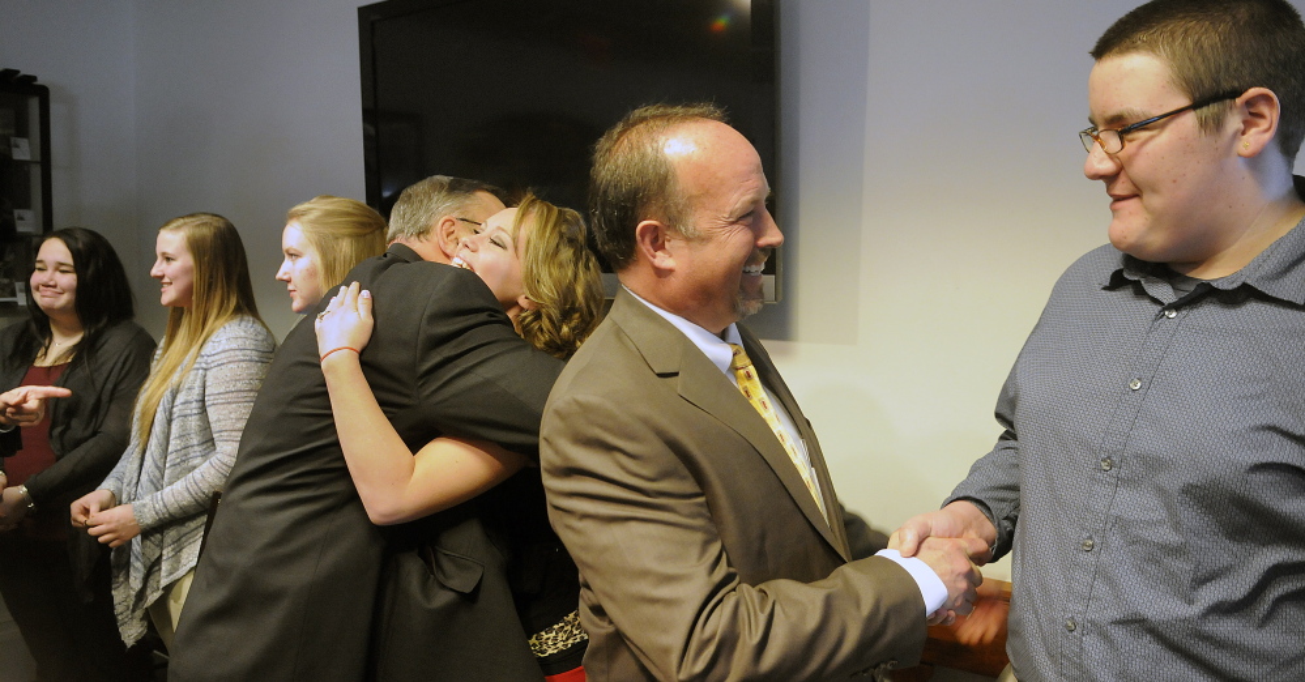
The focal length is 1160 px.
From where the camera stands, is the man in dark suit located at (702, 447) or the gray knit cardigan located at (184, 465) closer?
man in dark suit
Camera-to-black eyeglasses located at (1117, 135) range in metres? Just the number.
1.11
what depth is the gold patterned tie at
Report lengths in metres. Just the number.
1.33
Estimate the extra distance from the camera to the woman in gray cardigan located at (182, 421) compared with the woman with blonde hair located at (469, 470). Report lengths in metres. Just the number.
0.65
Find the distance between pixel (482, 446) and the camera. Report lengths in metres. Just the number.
1.40
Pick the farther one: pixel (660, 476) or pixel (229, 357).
pixel (229, 357)
